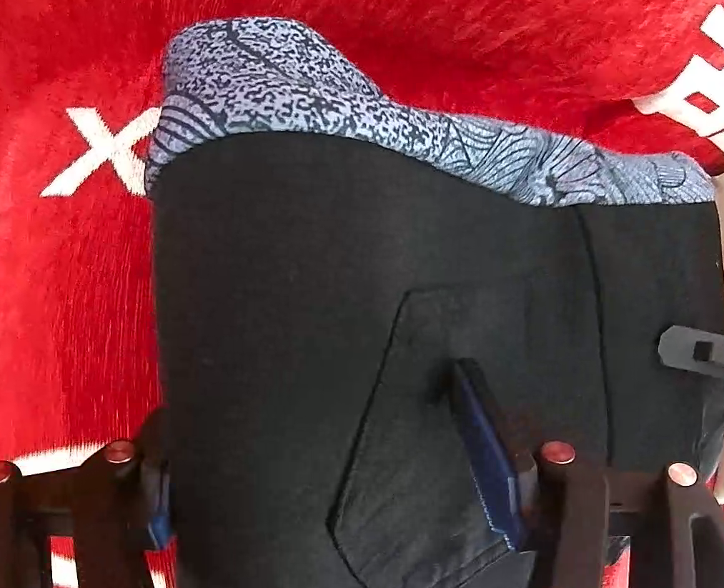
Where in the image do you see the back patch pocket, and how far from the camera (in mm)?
(x=408, y=449), 105 mm

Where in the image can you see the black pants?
(x=308, y=278)

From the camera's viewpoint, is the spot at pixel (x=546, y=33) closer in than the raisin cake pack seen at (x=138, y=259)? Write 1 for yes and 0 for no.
Not in this picture

